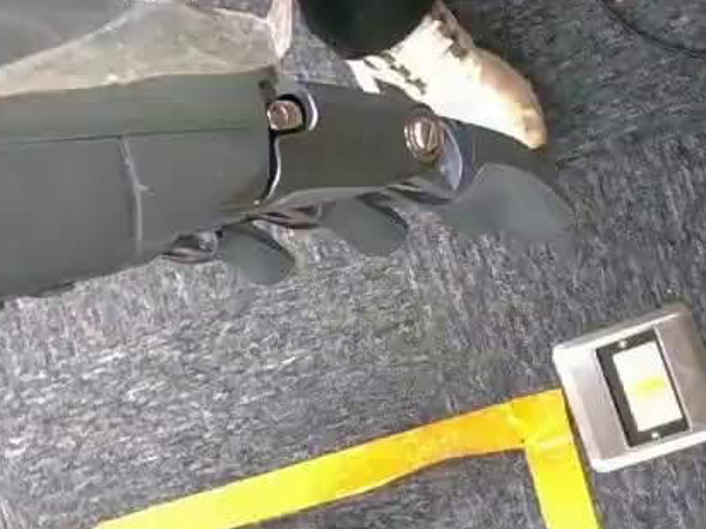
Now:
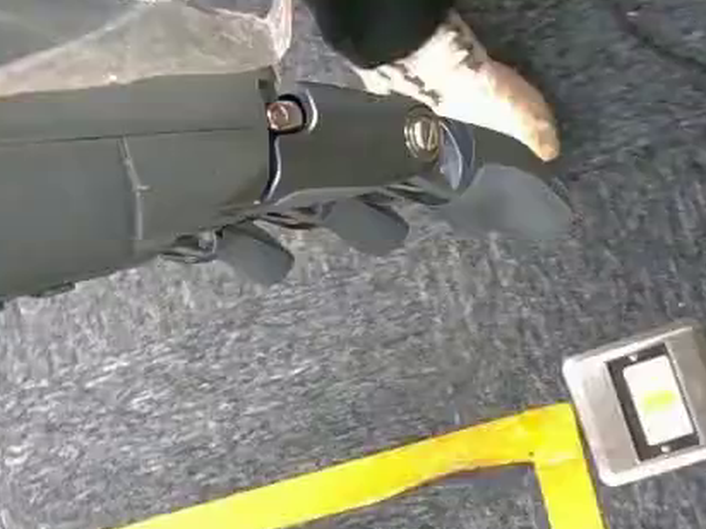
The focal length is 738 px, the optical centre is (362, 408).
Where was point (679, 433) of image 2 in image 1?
[668, 419]
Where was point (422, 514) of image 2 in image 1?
[414, 501]
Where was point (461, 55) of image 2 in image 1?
[447, 44]
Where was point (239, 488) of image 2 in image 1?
[234, 478]
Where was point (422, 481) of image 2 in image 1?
[414, 469]
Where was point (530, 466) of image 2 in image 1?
[520, 453]
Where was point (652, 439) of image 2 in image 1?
[641, 424]
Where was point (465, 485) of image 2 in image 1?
[456, 472]
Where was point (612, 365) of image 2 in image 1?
[602, 351]
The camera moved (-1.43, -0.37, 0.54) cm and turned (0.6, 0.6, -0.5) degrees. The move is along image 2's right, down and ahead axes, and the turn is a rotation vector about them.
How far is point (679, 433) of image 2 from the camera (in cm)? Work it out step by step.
Same point in image 1: (668, 419)
Lens distortion: small
Corrected for the turn = (668, 419) rotated by (-0.6, -0.6, 0.5) degrees = (659, 429)
Disparity in x = 659 − 679 = -20 px
Pixels from centre = 659 − 362 = 297 px
Depth = (focal length × move right − pixels from centre × move ahead) / disparity = (738 × (-1.43) − 297 × 0.54) / (-20) = (-1055.34 − 160.38) / (-20) = -1215.72 / (-20) = 60.8 cm
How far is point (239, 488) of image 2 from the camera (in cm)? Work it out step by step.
Same point in image 1: (234, 478)
Lens distortion: small
Corrected for the turn = (234, 478) rotated by (-0.6, -0.6, 0.5) degrees = (225, 485)
Disparity in x = 225 − 239 = -14 px
Pixels from centre = 225 − 362 = -137 px
Depth = (focal length × move right − pixels from centre × move ahead) / disparity = (738 × (-1.43) − (-137) × 0.54) / (-14) = (-1055.34 − (-73.98)) / (-14) = -981.36 / (-14) = 70.1 cm
